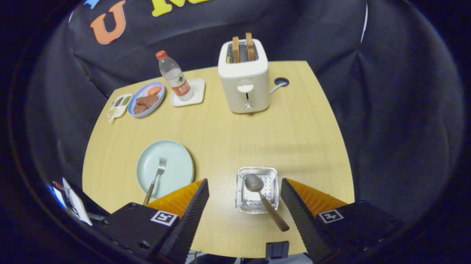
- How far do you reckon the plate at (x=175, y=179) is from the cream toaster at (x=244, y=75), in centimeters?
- Roughly 35.7 cm
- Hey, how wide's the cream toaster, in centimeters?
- Roughly 11.1 cm
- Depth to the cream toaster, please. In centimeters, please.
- Roughly 31.7 cm
